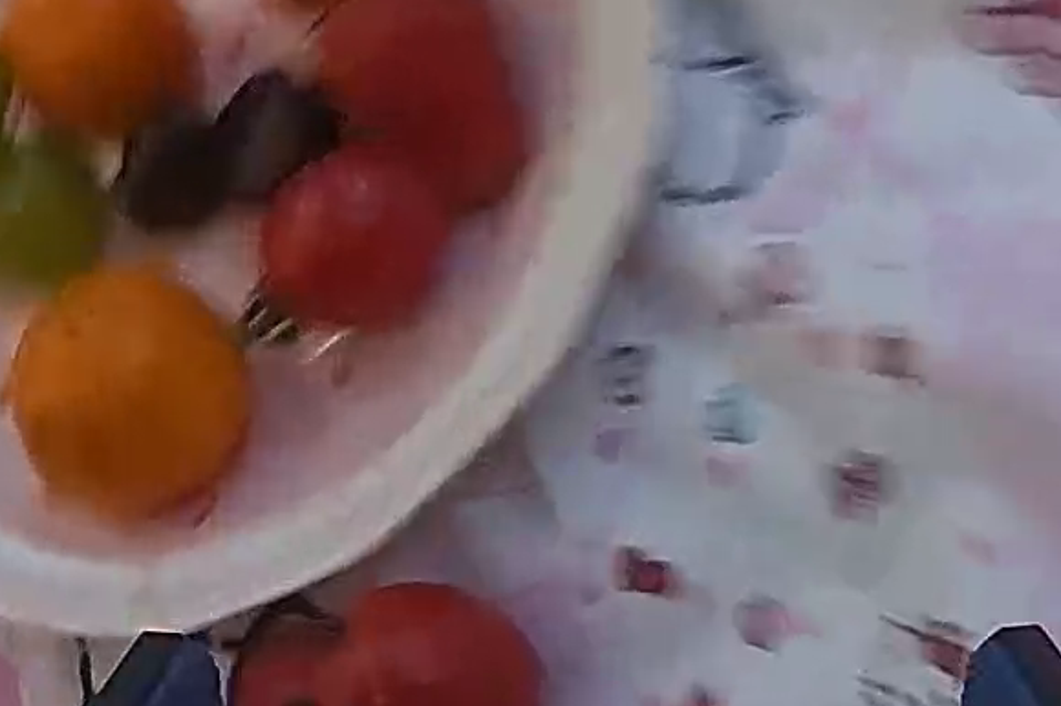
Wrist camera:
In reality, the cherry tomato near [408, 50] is 3.0 cm wide.
